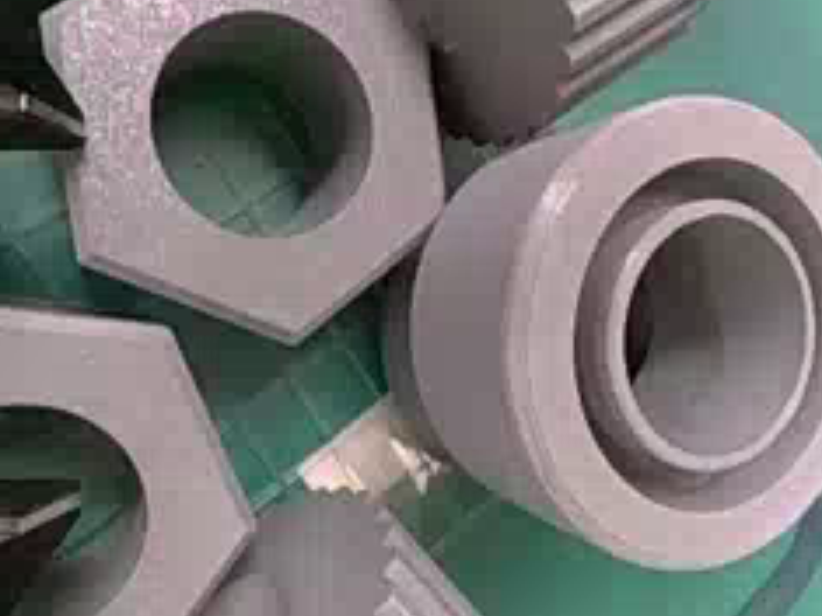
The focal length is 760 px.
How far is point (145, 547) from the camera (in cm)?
16.6
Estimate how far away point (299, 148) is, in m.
0.226
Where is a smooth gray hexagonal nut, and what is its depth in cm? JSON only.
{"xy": [236, 1], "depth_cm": 16.4}
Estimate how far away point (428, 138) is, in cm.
18.2
